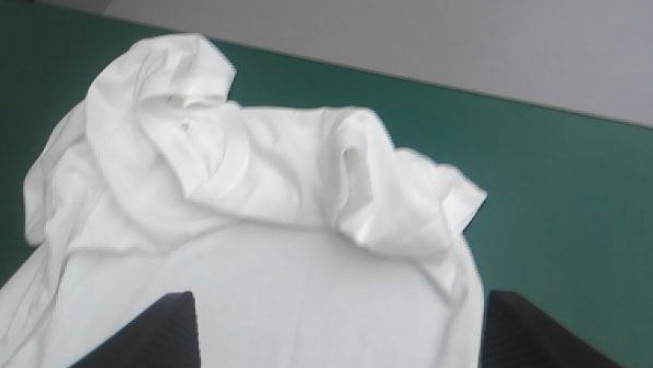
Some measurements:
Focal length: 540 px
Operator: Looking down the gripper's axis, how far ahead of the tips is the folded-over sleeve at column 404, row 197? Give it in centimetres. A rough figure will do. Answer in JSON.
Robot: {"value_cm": 31}
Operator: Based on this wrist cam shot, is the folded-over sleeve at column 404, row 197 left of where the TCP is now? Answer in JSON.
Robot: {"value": false}
